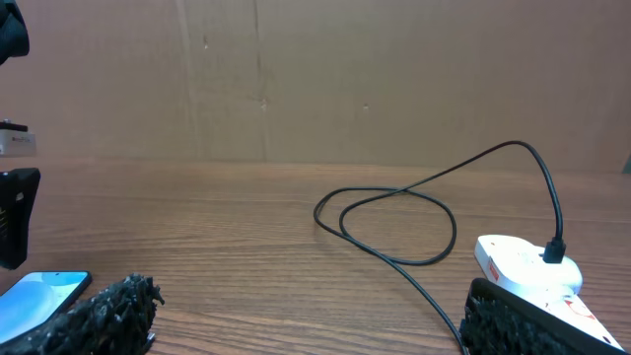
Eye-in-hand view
The phone at (46, 290) sideways from the fingers: how far? Left: 28.0 cm.
The black plug at (555, 247) is how far from the camera? 27.7 cm.
how much further forward from the fingertips to the phone at (46, 290) 17.9 cm.
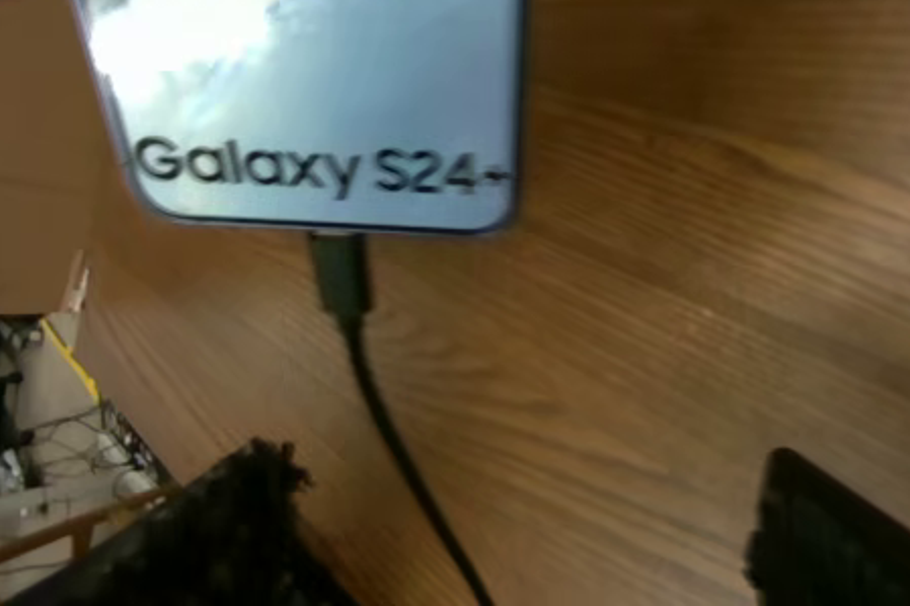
The phone at (302, 7) sideways from the fingers: how far? Left: 3.6 cm.
The phone at (302, 7) is how far from the camera? 10.3 cm.
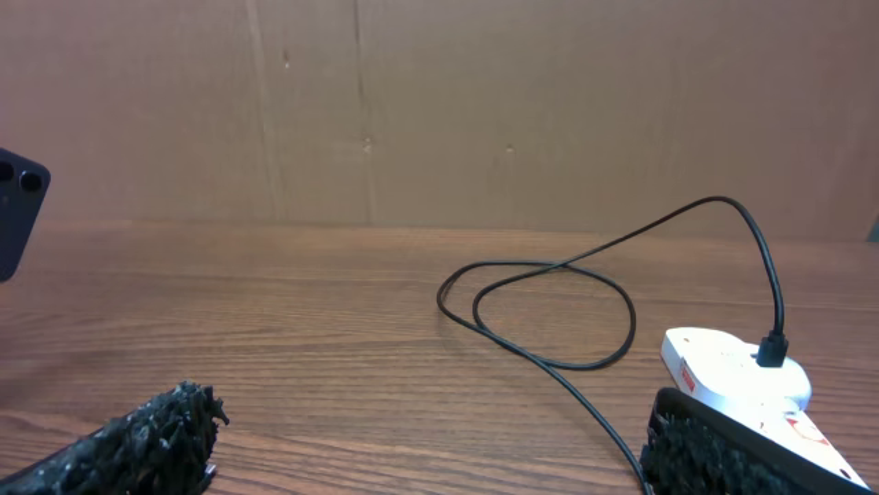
The phone at (25, 178) sideways from the fingers: how far? Left: 24.5 cm.
The black plug at (773, 344) is how far from the camera? 27.8 cm.
